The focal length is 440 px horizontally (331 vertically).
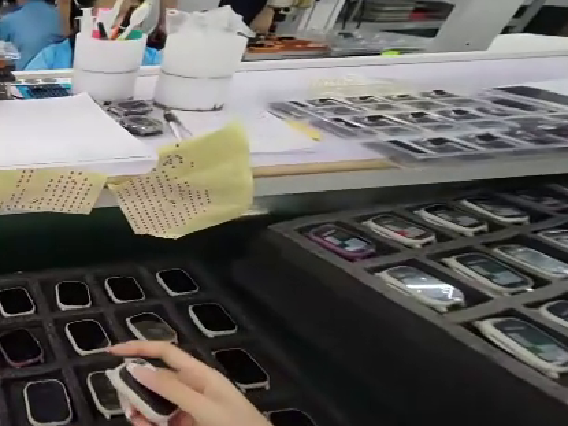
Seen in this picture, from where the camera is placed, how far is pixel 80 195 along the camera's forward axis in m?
0.374

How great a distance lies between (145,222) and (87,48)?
0.315 m

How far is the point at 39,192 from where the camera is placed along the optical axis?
345mm

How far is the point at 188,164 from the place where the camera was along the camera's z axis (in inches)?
15.44

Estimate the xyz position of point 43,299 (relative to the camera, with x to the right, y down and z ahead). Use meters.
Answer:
(-0.235, 0.138, 0.461)

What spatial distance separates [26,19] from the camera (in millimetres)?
1959

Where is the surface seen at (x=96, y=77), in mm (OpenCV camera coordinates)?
(-203, -234, 542)

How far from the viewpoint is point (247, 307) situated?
0.553 meters

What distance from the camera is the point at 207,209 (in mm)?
483

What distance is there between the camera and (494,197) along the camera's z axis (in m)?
0.687

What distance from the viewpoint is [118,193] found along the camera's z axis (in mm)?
398

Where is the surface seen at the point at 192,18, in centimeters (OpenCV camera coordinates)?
(-8.0, -29.5, 52.3)

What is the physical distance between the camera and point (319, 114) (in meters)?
0.623
